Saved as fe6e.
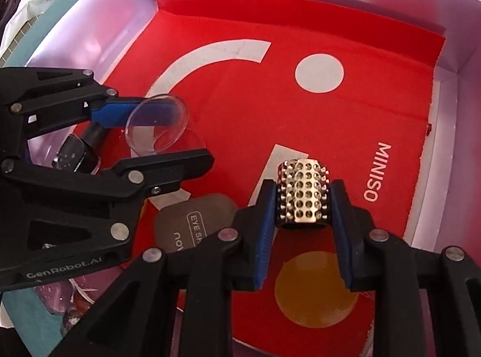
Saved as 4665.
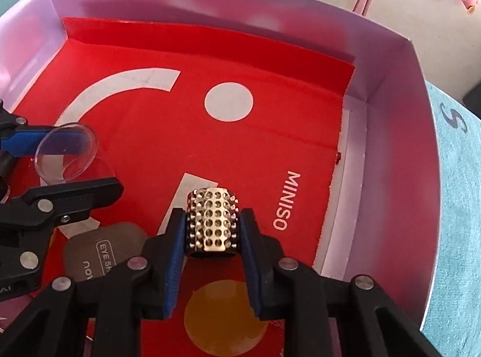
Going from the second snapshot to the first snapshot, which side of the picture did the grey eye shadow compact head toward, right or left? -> right
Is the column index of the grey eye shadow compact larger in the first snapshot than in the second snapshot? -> yes
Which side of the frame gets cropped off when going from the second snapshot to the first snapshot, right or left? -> right
